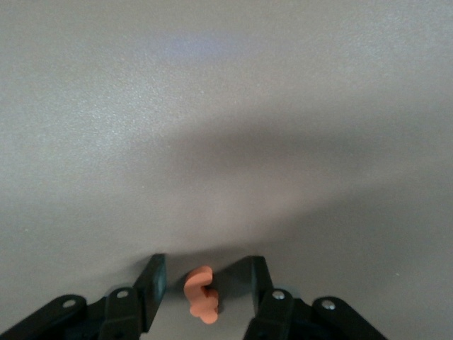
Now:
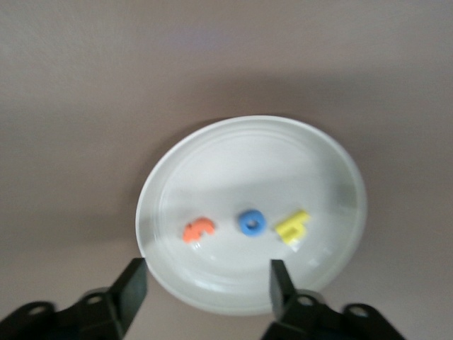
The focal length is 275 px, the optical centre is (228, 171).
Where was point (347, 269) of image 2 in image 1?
out of view
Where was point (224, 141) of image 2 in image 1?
out of view
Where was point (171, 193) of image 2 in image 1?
out of view
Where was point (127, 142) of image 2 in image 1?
out of view
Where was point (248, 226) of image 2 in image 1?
out of view
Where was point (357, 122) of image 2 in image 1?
out of view
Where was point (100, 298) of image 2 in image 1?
on the gripper
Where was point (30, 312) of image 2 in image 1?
on the gripper
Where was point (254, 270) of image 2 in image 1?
out of view
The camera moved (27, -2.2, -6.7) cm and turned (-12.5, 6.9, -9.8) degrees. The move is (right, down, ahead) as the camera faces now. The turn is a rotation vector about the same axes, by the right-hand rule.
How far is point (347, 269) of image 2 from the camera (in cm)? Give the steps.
Match in image 1: out of view, so can't triangulate
Depth ~ 29.9 cm
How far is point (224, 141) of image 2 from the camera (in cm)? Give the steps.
Match in image 1: out of view, so can't triangulate
Depth ~ 22.4 cm
